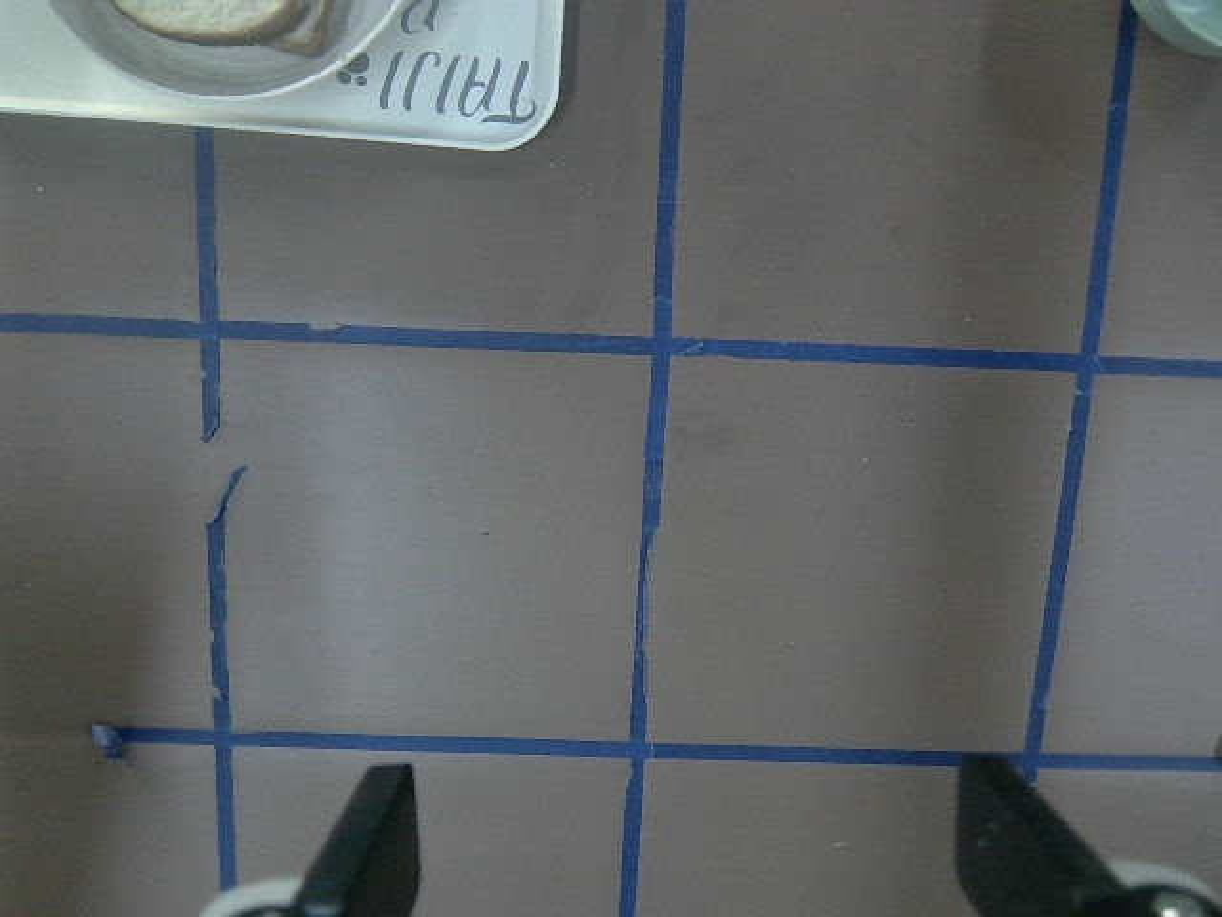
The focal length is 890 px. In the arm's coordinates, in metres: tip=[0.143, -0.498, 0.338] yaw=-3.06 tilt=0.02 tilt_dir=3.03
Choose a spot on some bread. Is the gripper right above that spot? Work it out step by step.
Bread: pixel (302, 39)
Going straight down, the gripper lands at: (625, 492)
Offset right in the picture ≈ -0.158 m
Offset up in the picture ≈ 0.236 m
Picture right, in the arm's axes = (cos(yaw), sin(yaw)) = (cos(-3.06), sin(-3.06)) = (-0.997, -0.082)
Picture up, in the arm's axes = (-sin(yaw), cos(yaw)) = (0.082, -0.997)
Move = offset right × picture right + offset up × picture up = -0.158 × (-0.997, -0.082) + 0.236 × (0.082, -0.997) = (0.177, -0.222) m
New position = tip + move = (0.143, -0.498) + (0.177, -0.222) = (0.320, -0.720) m
Length of the move = √(0.177² + (-0.222)²) = 0.284 m
Lined up (within 0.02 m)? 0.284 ≥ 0.02, so no
